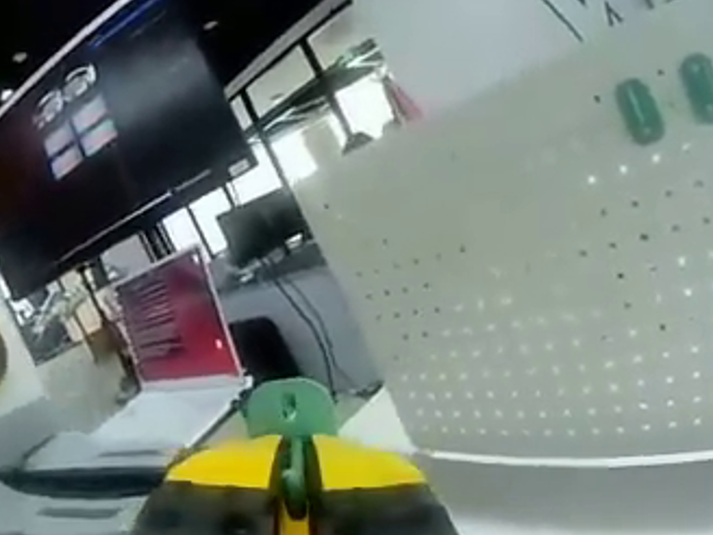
Of the two, the surface at 38,312 and the dark screen near 111,155, the farther is the surface at 38,312.
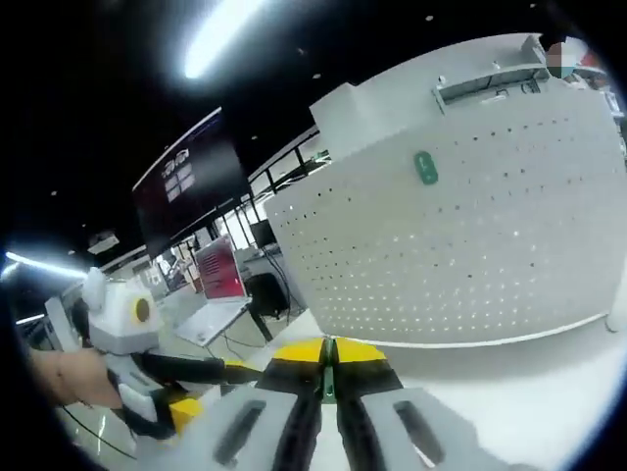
Of the two, the laptop near 211,314 and the surface at 388,130, the farther is the surface at 388,130.
